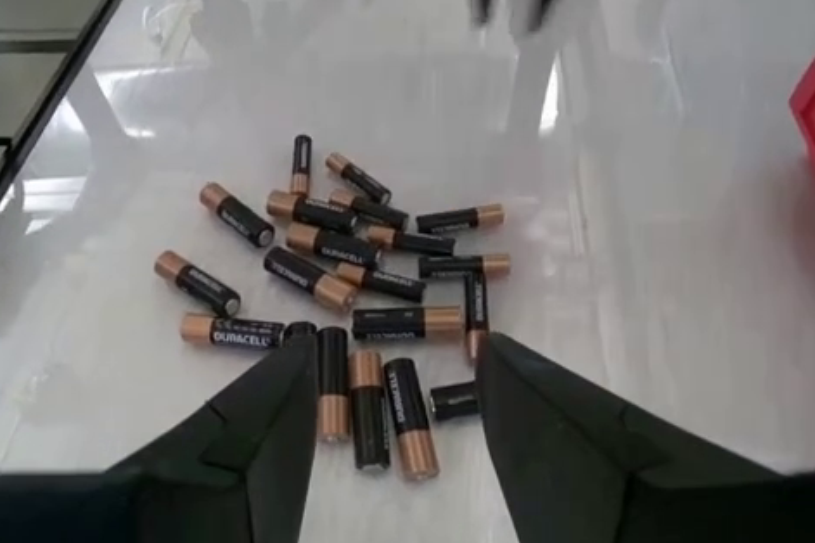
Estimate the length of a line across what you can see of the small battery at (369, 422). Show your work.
Actual span: about 4.9 cm
Edges: (364, 351), (374, 471)
Span in pixels = sqrt((374 - 364)^2 + (471 - 351)^2) = 120 px
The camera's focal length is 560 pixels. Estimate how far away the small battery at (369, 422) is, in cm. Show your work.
Distance = focal length * actual span / span in pixels = 560 * 4.9 / 120 = 22.9 cm
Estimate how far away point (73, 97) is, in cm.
38.8
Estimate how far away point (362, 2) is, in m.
0.406
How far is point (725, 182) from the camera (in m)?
0.280
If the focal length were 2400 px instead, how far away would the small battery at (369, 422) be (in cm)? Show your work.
Distance = focal length * actual span / span in pixels = 2400 * 4.9 / 120 = 98.0 cm
